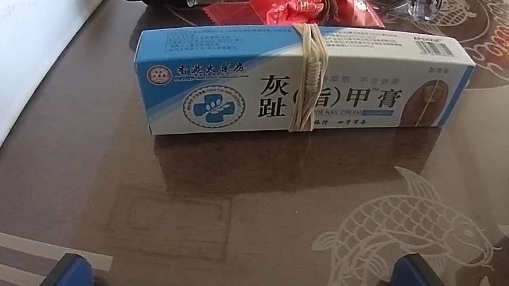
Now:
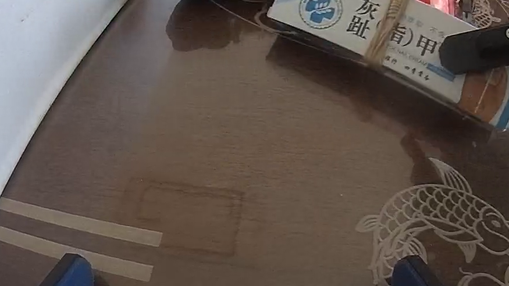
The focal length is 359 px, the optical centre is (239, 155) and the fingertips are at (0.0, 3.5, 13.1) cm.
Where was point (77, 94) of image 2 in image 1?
[38, 117]
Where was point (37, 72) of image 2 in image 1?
out of view
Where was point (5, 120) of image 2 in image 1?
out of view
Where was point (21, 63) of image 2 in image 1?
out of view
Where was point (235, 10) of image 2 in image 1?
[197, 20]
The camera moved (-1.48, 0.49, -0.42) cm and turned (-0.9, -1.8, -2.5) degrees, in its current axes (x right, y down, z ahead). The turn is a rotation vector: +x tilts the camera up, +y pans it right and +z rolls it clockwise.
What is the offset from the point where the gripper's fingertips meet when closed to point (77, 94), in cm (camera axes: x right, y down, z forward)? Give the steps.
Match in image 1: (38, 117)
Lens distortion: too large to triangulate
Estimated depth ≈ 17.5 cm
Right of the camera ≈ -8.6 cm
Down from the camera ≈ -3.2 cm
Offset = (right, down, depth) - fingertips = (-8.6, -3.2, 17.5) - (0.0, 3.5, 13.1) = (-8.6, -6.7, 4.4) cm
Is that point where the fingertips would close? no
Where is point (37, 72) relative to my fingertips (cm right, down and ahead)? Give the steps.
Match in image 1: out of view, so can't triangulate
Estimated depth ≈ 15.1 cm
Right of the camera ≈ -9.8 cm
Down from the camera ≈ -4.0 cm
Offset = (right, down, depth) - fingertips = (-9.8, -4.0, 15.1) - (0.0, 3.5, 13.1) = (-9.8, -7.5, 2.0) cm
Is that point where the fingertips would close? no
